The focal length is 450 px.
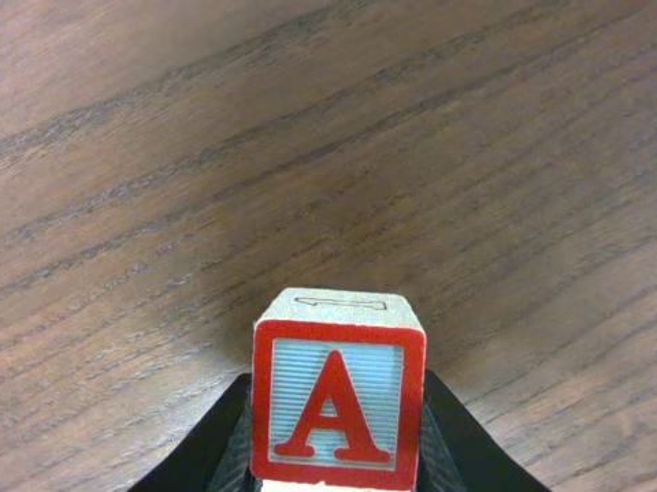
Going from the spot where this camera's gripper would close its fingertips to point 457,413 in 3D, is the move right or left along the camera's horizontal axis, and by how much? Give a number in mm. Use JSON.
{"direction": "right", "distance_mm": 22}

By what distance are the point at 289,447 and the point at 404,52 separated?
0.281ft

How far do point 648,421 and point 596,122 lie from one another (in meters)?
0.071

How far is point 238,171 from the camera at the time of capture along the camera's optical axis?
105 mm

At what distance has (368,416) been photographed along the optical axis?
0.253 feet

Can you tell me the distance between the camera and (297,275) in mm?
106

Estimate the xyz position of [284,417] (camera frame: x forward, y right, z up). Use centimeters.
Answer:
(7.8, -0.8, -3.0)

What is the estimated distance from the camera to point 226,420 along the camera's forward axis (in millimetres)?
72

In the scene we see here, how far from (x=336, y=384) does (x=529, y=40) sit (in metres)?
0.085

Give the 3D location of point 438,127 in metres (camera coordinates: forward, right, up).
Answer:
(0.101, 0.025, 0.027)

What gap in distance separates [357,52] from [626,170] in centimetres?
6.6

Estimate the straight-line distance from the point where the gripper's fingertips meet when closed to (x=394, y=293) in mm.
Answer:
30

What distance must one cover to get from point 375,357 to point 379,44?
6.9 centimetres

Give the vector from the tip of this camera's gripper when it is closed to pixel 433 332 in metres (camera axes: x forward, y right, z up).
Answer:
(0.010, 0.025, 0.014)

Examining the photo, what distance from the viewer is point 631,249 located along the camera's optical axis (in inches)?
3.95

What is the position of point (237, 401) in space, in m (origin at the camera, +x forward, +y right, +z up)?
(0.079, -0.016, -0.028)

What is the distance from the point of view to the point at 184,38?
10.3 centimetres

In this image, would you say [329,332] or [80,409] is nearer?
[329,332]

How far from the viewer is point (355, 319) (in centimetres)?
8.0

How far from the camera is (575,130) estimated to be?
0.099m

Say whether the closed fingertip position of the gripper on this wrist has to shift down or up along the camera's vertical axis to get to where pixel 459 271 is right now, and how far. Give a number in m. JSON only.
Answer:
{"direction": "up", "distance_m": 0.029}

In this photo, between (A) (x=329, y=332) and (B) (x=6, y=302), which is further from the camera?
(B) (x=6, y=302)

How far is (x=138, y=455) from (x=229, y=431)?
60mm

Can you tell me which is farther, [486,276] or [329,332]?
[486,276]

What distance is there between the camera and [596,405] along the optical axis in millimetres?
104
